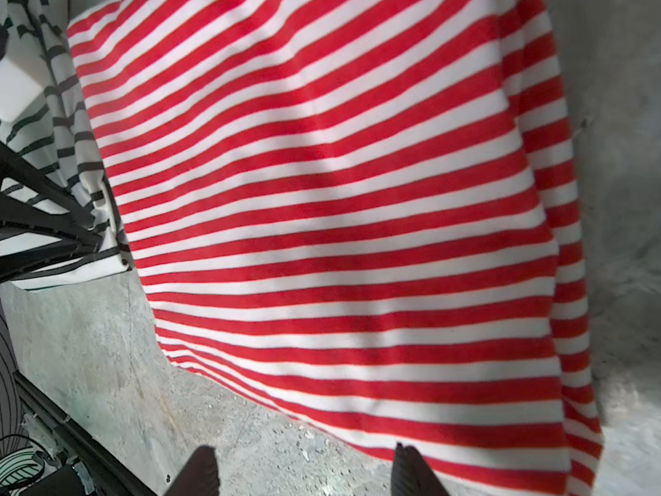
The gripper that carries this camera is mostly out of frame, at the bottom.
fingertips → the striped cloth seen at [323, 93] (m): 0.099
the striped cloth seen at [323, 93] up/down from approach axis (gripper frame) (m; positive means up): 0.070
